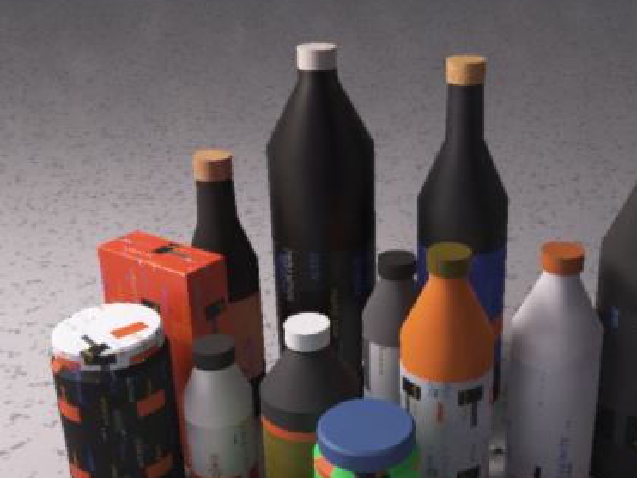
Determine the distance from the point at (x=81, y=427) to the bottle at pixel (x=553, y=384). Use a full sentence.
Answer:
From the point at (x=81, y=427) to the bottle at pixel (x=553, y=384) it is 32.3 centimetres.
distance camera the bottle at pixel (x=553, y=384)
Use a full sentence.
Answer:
Measured from the camera, the bottle at pixel (x=553, y=384) is 59.5 centimetres away.
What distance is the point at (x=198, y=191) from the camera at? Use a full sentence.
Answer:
Looking through the camera, the point at (x=198, y=191) is about 70.2 centimetres away.
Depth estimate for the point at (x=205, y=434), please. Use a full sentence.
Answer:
The camera sees the point at (x=205, y=434) at a depth of 62.1 centimetres.
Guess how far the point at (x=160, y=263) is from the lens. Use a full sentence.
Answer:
The point at (x=160, y=263) appears at a camera distance of 64.6 centimetres.
